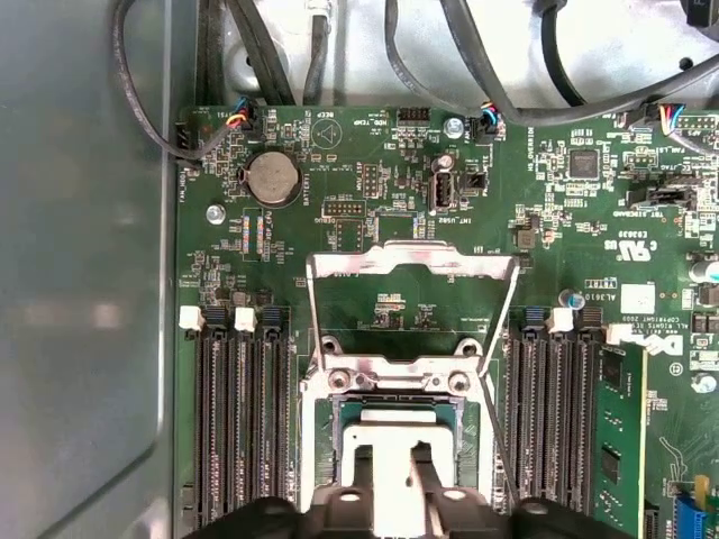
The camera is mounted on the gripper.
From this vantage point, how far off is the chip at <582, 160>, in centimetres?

~17.5 cm

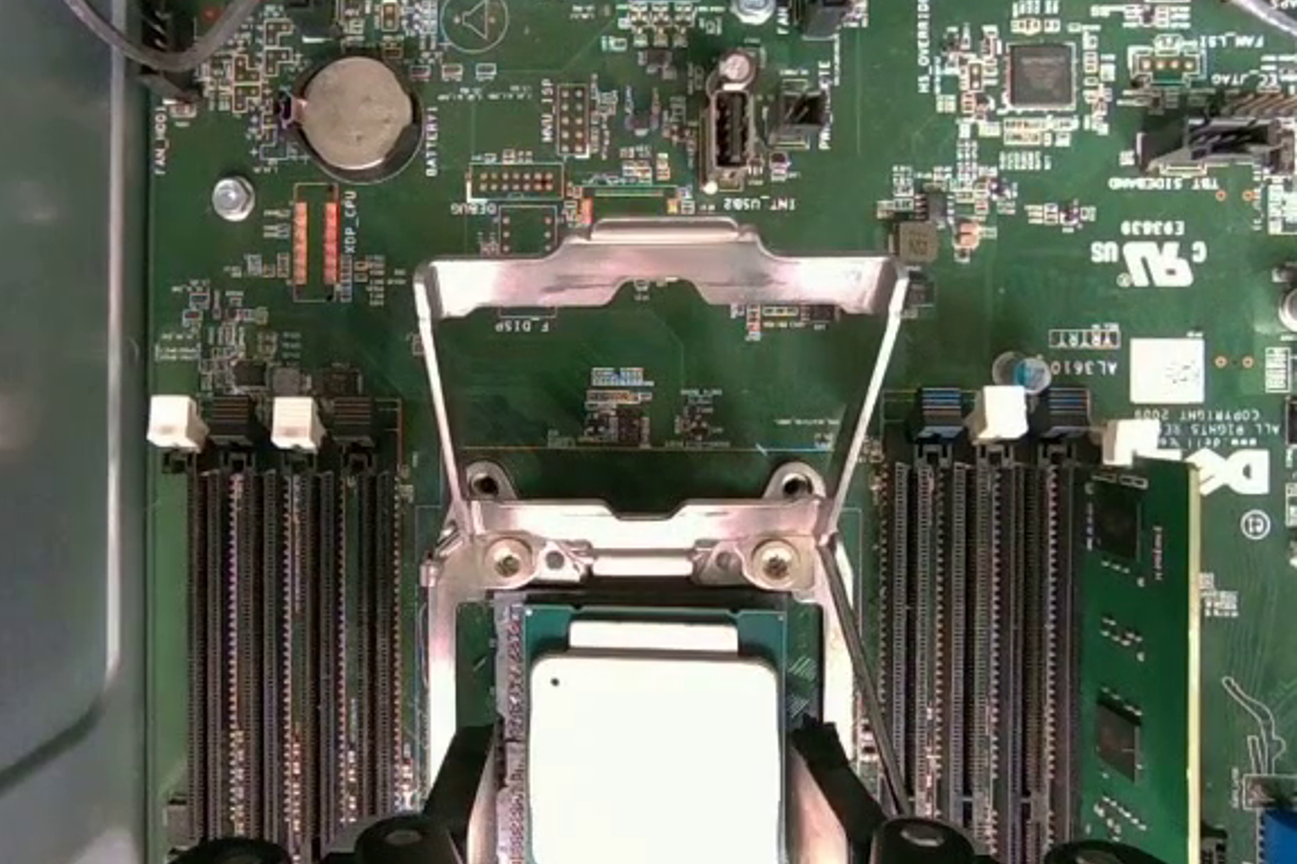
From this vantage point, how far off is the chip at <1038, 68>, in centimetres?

~15.9 cm

